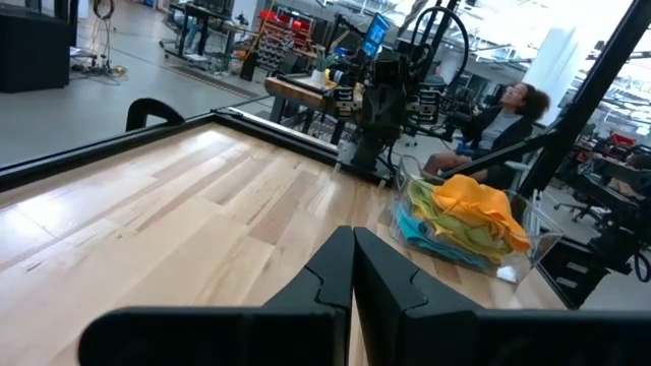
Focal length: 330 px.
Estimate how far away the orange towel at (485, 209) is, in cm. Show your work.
Real size: about 13.5 cm
Edge pixels: (440, 186), (522, 228)
Size in the image = sqrt((522 - 440)^2 + (228 - 186)^2) = 92 px
Distance from the camera = focal length * real size / size in the image = 330 * 13.5 / 92 = 48.4 cm
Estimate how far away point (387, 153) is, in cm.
76.6
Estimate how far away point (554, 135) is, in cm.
65.7
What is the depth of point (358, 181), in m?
0.717
